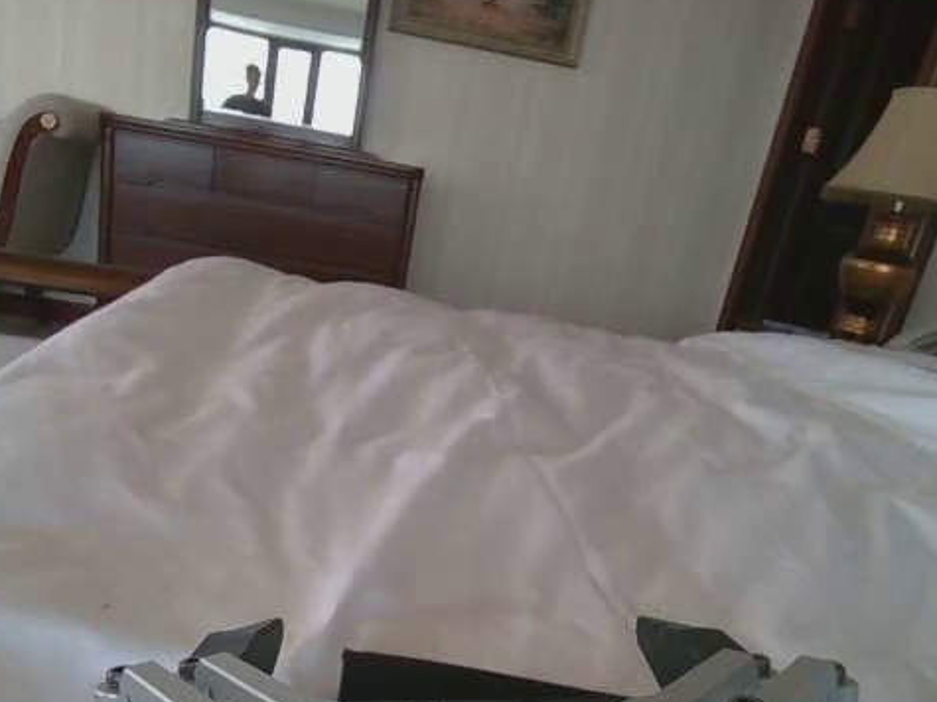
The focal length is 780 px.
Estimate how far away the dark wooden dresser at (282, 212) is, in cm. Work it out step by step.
Actual size: about 113.1 cm
Opposite edges: (102, 189), (413, 229)
Size in the image = sqrt((413 - 102)^2 + (229 - 189)^2) = 314 px
Distance from the camera = focal length * actual size / size in the image = 780 * 113.1 / 314 = 280.9 cm
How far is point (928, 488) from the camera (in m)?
0.844
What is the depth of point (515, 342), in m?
1.246
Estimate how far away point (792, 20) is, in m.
3.269
